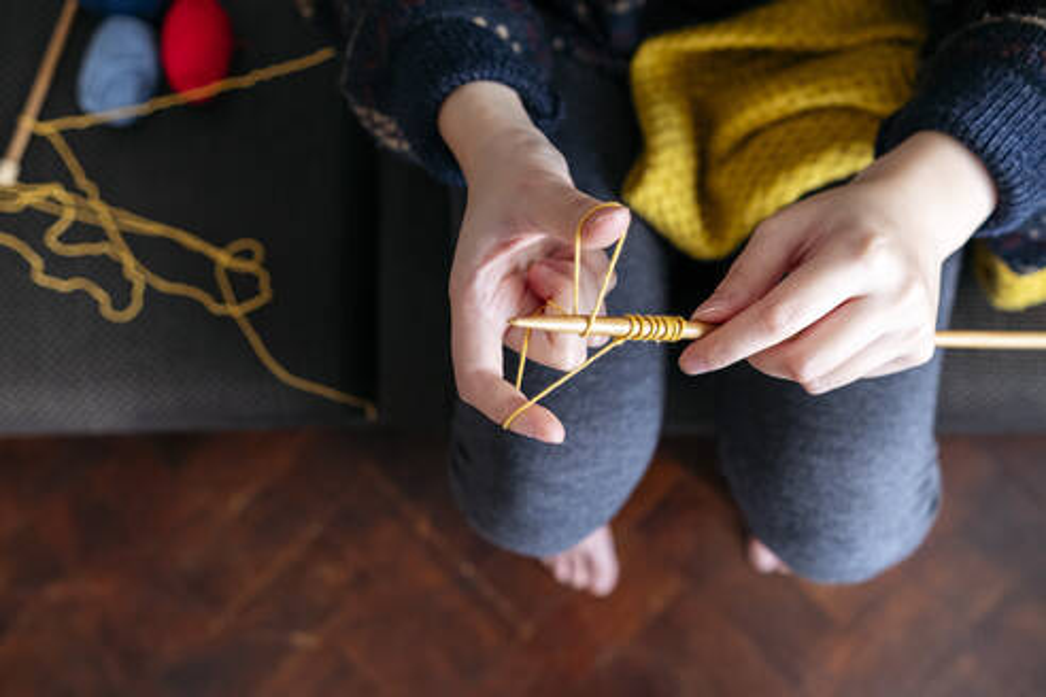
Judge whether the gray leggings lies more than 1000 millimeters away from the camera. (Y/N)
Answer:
N.
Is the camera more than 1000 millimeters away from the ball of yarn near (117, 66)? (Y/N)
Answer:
N.
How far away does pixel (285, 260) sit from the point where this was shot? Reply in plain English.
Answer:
Approximately 754 millimeters.
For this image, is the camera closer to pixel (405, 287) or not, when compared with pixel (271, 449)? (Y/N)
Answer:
Y.
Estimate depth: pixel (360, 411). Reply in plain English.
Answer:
It's about 759 millimeters away.
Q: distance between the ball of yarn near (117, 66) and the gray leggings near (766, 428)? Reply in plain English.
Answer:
roughly 502 millimeters
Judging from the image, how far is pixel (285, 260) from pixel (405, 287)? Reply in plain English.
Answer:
Estimated: 91 millimeters.
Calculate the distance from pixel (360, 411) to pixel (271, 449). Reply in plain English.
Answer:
Approximately 210 millimeters.
